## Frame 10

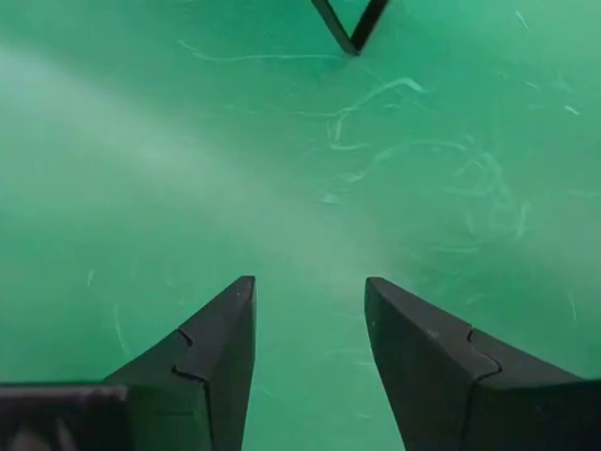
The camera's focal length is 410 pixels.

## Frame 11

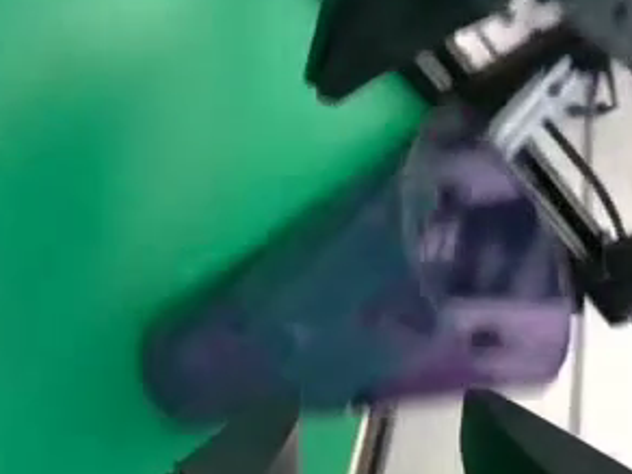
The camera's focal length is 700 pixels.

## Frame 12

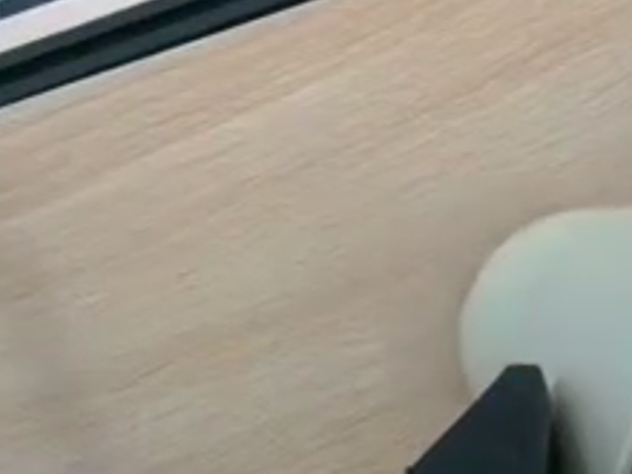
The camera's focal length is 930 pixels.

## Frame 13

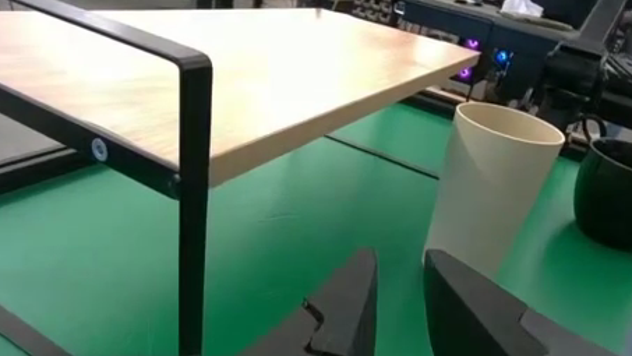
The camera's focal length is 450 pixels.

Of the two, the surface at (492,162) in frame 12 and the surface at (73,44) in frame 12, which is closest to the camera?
The surface at (492,162) in frame 12

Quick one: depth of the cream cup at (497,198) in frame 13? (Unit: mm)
296 millimeters

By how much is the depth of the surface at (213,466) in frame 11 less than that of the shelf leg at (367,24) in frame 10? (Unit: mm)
173 millimeters

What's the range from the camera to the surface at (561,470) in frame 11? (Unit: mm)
74 millimeters

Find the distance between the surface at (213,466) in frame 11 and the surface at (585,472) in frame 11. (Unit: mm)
40 millimeters

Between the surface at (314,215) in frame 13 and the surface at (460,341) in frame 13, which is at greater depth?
The surface at (314,215) in frame 13

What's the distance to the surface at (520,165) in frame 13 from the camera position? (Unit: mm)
280 millimeters

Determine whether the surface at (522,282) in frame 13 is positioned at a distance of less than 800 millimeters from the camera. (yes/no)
Yes

